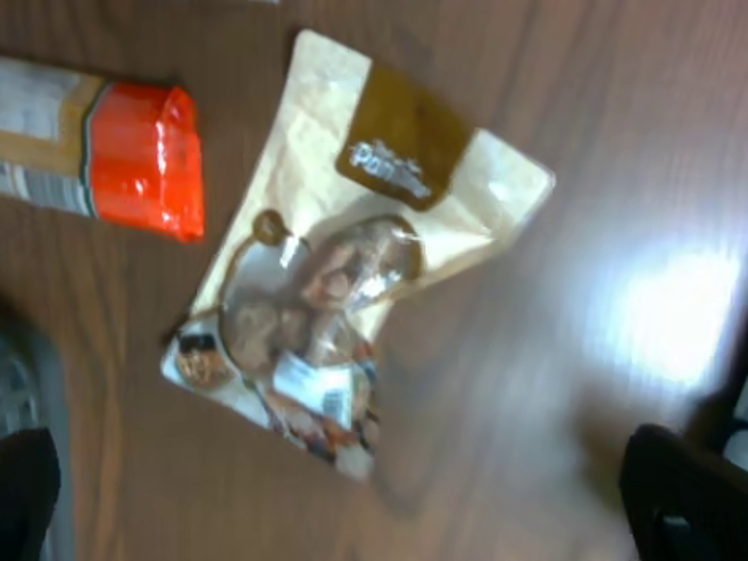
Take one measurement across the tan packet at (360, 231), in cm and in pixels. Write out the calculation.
Actual span ≈ 21.5 cm
Endpoints: (258, 423), (433, 97)
Span in pixels = √((433 - 258)² + (423 - 97)²) = 370 px
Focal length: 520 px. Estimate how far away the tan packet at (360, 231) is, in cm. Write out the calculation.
Depth = focal length × actual span / span in pixels = 520 × 21.5 / 370 = 30.2 cm
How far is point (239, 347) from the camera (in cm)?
31.8
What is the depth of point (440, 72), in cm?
28.9
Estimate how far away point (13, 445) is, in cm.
8.6
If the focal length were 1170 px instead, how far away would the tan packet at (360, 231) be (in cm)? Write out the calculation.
Depth = focal length × actual span / span in pixels = 1170 × 21.5 / 370 = 68.0 cm
